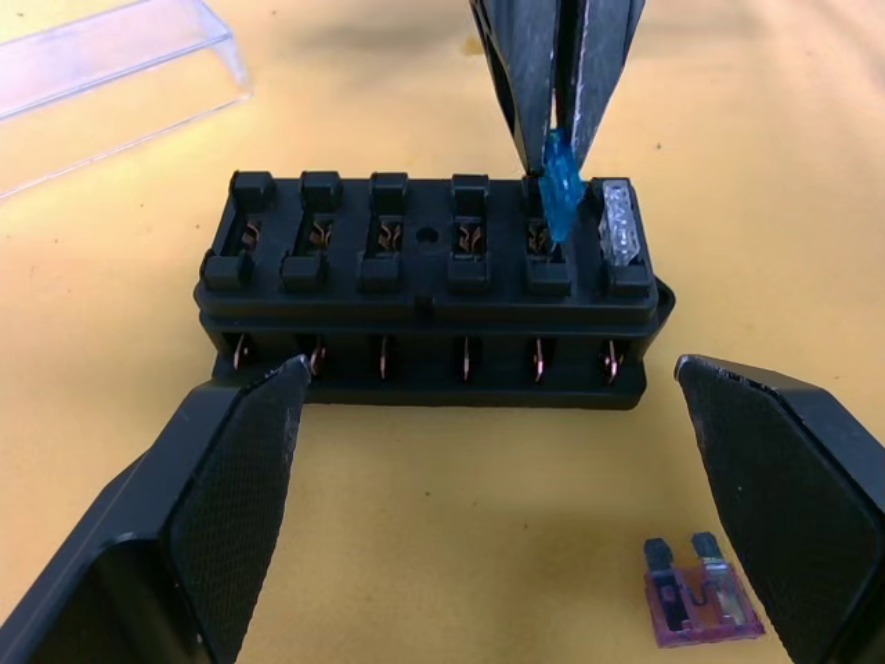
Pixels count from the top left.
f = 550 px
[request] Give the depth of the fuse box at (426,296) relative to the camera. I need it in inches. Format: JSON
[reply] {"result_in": 4.0}
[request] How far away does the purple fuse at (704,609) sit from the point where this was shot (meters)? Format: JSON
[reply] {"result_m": 0.091}
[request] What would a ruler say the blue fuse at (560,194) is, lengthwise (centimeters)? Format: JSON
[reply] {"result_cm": 2.0}
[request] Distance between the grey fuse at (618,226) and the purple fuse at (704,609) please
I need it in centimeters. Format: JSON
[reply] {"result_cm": 7.0}
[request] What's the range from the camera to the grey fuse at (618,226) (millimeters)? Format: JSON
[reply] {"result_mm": 106}
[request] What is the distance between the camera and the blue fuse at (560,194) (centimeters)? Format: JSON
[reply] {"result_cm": 9.7}
